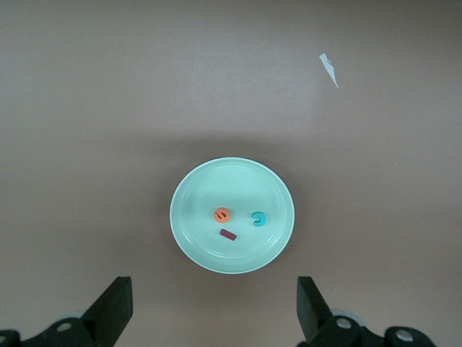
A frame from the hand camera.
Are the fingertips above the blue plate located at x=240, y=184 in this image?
no

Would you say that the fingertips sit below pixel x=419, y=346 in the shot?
no

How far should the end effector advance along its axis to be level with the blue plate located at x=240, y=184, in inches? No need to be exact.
about 12 in

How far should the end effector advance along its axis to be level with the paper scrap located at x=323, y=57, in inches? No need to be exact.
about 11 in

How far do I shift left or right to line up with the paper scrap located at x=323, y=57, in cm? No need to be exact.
right: 14 cm

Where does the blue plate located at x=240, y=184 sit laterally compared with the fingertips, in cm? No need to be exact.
right: 2 cm

